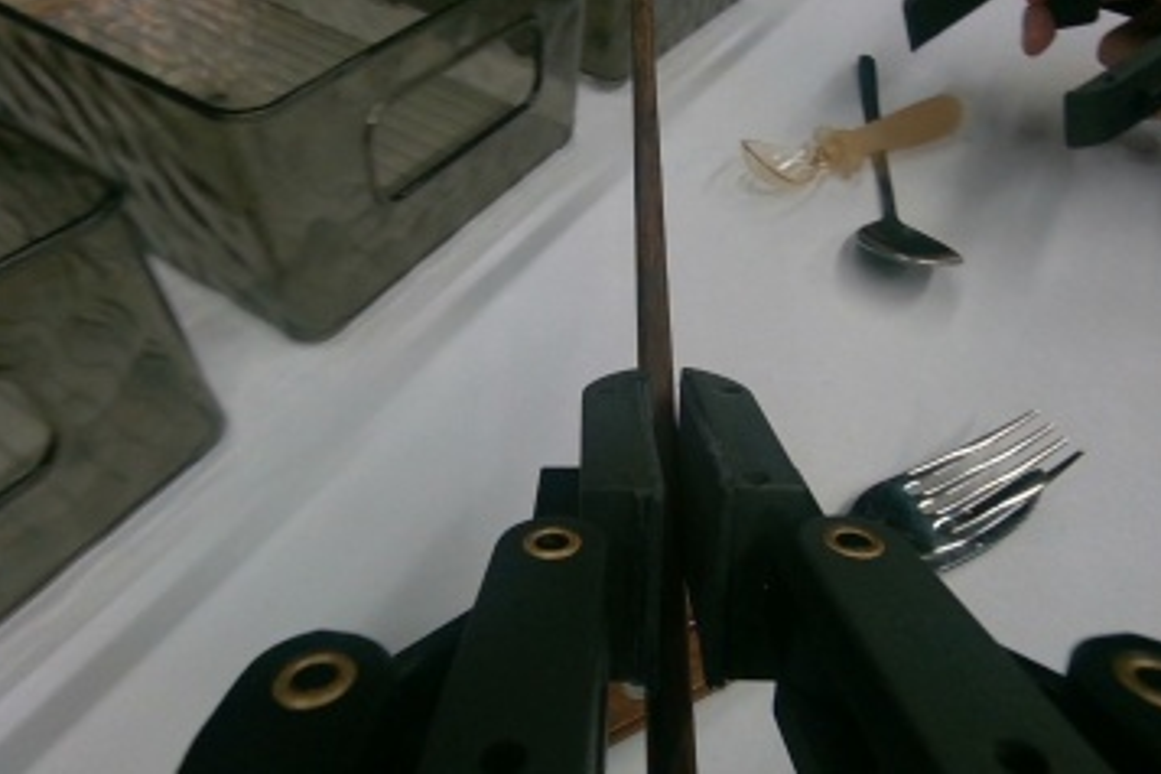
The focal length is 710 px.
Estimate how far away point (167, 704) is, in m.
0.149
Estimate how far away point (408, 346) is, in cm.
21.6
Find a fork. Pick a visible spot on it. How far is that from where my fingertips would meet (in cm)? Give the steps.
Where the fingertips would meet: pixel (655, 430), depth ≈ 11.4 cm
Fork: pixel (957, 505), depth ≈ 19.5 cm
Ahead = object depth − fingertip depth = 19.5 − 11.4 = 8.1 cm
Right of the fingertips ≈ 9.1 cm
Down from the fingertips ≈ 2.6 cm
Distance = √(ahead² + right² + down²) = √(8.1² + 9.1² + 2.6²) = 12.5 cm
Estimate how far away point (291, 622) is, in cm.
16.2
